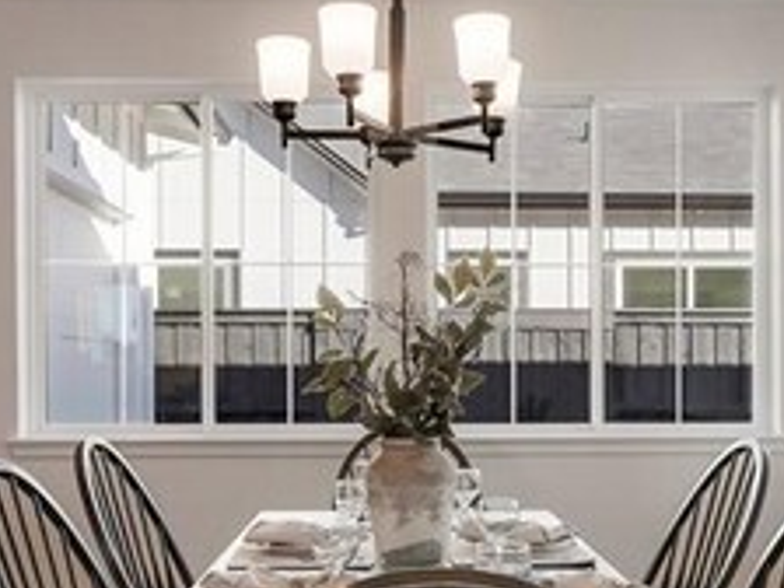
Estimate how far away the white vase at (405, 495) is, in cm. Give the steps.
Edge pixels: (408, 437), (408, 570)
True size ≈ 24.5 cm
Size in pixels = 570 - 437 = 133 px
Focal length ≈ 1110 px
Distance = focal length · true size / size in pixels = 1110 · 24.5 / 133 = 204.5 cm
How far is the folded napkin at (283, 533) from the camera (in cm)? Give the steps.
Edge pixels: (248, 528), (330, 537)
True size ≈ 19.0 cm
Size in pixels = √((330 - 248)² + (537 - 528)²) = 82 px
Distance = focal length · true size / size in pixels = 1110 · 19.0 / 82 = 257.2 cm
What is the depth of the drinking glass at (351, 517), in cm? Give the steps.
Edge pixels: (347, 472), (357, 567)
True size ≈ 22.6 cm
Size in pixels = √((357 - 347)² + (567 - 472)²) = 96 px
Distance = focal length · true size / size in pixels = 1110 · 22.6 / 96 = 261.3 cm
